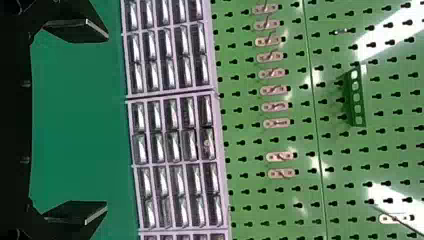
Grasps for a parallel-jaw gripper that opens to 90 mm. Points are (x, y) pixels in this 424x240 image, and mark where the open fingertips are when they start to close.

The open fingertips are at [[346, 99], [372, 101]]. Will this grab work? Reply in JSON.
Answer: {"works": true}

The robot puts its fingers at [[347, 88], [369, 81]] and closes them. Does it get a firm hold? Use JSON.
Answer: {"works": true}

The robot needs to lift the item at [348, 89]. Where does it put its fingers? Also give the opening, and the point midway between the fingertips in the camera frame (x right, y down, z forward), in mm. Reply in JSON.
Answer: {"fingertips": [[344, 90], [371, 97]], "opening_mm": 72, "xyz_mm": [392, -76, 577]}

